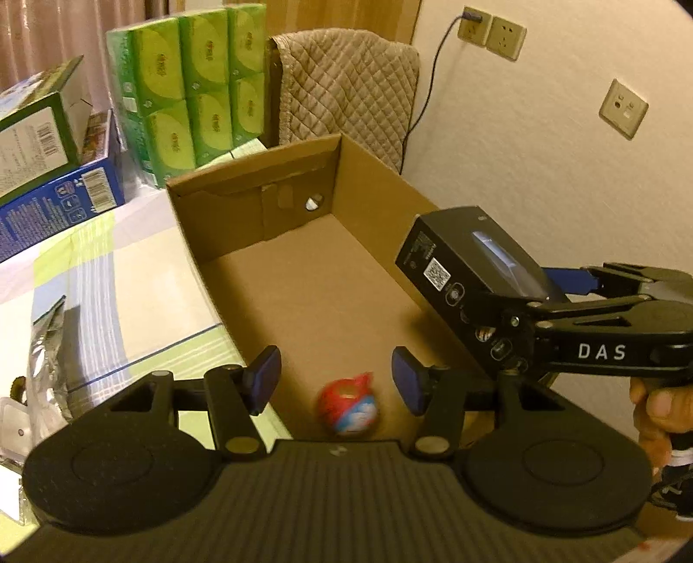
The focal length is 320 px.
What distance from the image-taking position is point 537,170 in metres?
0.592

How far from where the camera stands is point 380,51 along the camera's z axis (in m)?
0.626

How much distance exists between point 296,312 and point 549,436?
0.313 meters

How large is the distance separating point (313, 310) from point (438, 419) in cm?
29.1

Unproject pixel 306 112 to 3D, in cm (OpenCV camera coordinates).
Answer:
(-6.9, -34.9, 63.4)

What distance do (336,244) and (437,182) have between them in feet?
1.851

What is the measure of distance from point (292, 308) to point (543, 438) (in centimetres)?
31.5

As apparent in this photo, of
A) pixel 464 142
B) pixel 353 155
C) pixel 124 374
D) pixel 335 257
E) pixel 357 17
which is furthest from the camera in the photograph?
pixel 464 142

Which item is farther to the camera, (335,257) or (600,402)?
(600,402)

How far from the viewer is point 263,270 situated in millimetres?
380

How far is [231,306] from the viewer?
1.122 feet

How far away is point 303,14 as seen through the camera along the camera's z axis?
503mm

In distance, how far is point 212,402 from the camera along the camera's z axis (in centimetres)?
7.7

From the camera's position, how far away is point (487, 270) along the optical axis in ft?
0.586

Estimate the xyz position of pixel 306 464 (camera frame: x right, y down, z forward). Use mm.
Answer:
(-6, 37, 55)

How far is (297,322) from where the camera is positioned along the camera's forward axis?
0.344 m

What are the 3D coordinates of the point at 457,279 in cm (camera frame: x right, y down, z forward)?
(7.0, 0.3, 18.3)

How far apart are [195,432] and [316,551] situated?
0.908 feet

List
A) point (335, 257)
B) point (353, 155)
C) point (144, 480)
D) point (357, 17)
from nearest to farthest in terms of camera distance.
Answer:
point (144, 480)
point (353, 155)
point (335, 257)
point (357, 17)

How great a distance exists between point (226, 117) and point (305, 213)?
243 millimetres

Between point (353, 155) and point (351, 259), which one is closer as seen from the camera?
point (353, 155)

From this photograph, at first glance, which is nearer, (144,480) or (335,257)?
(144,480)

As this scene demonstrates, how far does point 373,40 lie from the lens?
60.0cm
